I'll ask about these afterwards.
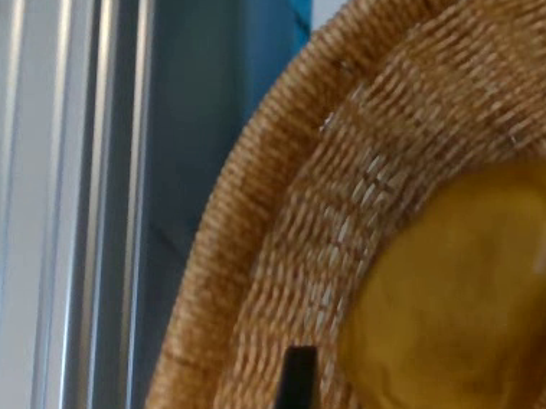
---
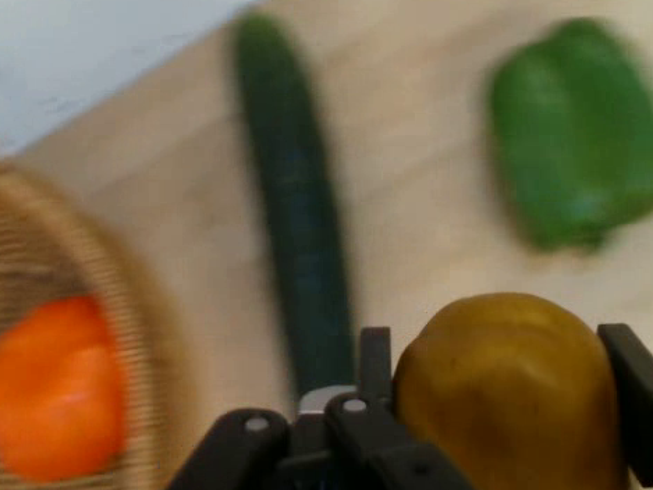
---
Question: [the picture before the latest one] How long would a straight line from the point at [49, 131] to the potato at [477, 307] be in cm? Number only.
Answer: 27.0

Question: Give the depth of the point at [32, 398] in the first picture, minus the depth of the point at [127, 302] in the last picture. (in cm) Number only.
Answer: 6.0

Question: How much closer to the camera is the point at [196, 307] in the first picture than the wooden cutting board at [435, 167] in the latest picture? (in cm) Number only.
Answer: 14.5

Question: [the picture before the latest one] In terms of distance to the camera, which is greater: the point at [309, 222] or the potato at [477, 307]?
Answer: point at [309, 222]

